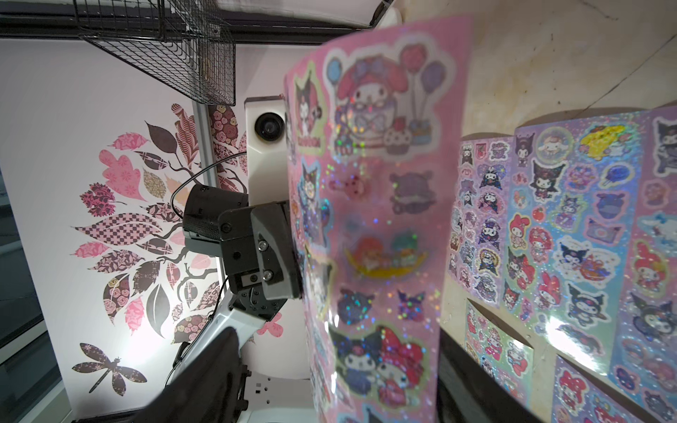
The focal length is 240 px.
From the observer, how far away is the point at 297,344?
0.81 m

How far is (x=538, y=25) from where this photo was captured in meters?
0.20

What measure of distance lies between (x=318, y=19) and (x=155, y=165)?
1.828ft

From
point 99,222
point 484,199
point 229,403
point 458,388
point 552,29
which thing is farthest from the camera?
point 99,222

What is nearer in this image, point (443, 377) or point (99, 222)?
point (443, 377)

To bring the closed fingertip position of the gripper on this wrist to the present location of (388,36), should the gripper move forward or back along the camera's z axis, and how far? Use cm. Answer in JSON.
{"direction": "back", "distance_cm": 4.8}

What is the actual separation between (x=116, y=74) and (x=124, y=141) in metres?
0.15

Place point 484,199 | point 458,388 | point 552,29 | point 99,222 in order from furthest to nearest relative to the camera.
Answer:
1. point 99,222
2. point 484,199
3. point 552,29
4. point 458,388

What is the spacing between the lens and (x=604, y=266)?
0.535 ft

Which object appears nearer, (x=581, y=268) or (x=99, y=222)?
(x=581, y=268)

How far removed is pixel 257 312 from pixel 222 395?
21.9 cm

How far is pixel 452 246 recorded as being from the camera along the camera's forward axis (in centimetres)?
31.9

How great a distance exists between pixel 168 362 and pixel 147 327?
0.13m

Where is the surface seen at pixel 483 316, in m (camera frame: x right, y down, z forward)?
(0.175, 0.121, 0.271)

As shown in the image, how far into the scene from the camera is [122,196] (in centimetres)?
62.9

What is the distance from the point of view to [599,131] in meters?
0.16

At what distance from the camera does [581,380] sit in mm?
180

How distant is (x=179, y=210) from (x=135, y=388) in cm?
55.1

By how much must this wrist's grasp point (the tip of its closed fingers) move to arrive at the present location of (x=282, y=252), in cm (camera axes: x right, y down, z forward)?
(-2.7, -2.5, 3.8)

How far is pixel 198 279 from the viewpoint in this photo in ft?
2.31

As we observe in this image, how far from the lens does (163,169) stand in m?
0.63

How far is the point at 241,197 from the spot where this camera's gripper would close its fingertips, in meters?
0.20

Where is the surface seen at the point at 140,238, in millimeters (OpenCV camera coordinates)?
(-523, 91, 655)

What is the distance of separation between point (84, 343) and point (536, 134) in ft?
3.57

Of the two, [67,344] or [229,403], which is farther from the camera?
[67,344]

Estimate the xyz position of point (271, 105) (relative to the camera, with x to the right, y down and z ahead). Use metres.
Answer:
(-0.041, -0.064, 0.166)

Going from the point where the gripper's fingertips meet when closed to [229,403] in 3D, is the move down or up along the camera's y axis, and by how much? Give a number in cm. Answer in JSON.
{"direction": "down", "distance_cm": 2.9}
